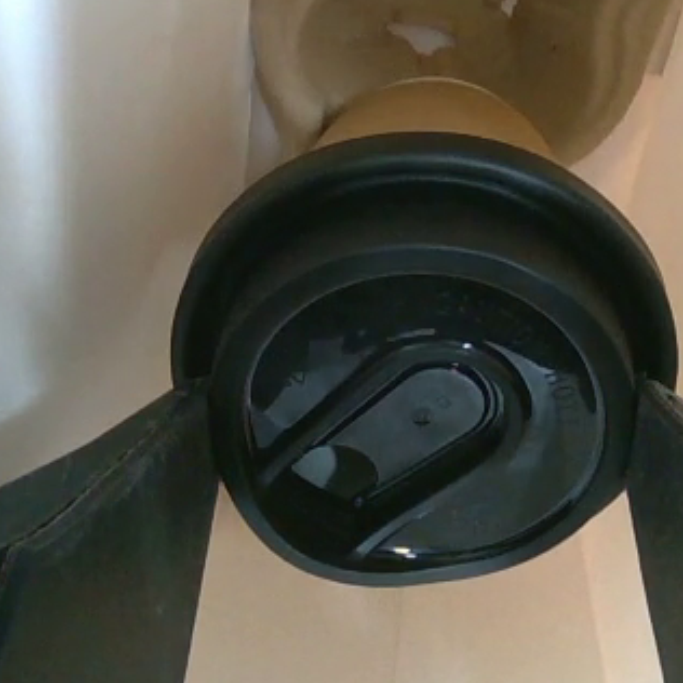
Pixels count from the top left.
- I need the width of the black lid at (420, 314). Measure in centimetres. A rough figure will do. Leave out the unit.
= 7
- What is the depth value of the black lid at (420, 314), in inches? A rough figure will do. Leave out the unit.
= 5
